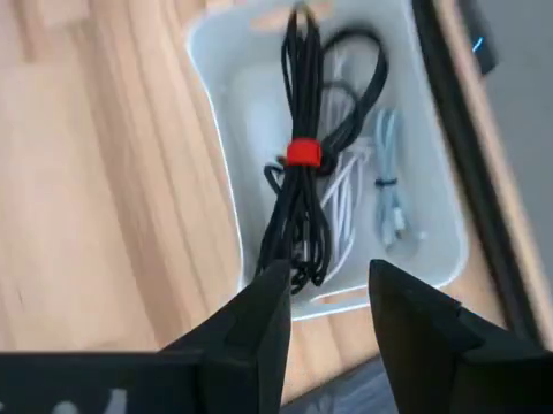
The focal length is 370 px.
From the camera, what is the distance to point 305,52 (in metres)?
0.254

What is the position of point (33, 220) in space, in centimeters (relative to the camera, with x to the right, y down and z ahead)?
(-20.1, 1.1, 32.1)

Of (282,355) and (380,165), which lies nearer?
(282,355)

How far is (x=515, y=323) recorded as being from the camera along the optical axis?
0.276m

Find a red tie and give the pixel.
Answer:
[302,154]

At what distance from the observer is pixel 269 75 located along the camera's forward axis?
30.6 centimetres

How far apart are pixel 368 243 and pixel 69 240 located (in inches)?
9.61

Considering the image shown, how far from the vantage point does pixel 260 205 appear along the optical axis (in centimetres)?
30.6

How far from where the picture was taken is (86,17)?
1.058ft

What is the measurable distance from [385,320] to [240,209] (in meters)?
0.224

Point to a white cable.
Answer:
(339, 198)

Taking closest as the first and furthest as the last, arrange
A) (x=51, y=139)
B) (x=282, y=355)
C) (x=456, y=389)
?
(x=456, y=389) < (x=282, y=355) < (x=51, y=139)

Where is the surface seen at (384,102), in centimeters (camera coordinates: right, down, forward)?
(7.8, -7.5, 26.4)

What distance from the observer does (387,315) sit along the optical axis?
0.088m

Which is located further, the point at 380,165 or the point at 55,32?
the point at 55,32

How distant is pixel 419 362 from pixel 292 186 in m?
0.183

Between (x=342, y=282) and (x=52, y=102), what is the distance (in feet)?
0.926

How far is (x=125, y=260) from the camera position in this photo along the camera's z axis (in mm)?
313

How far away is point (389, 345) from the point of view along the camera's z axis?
88mm
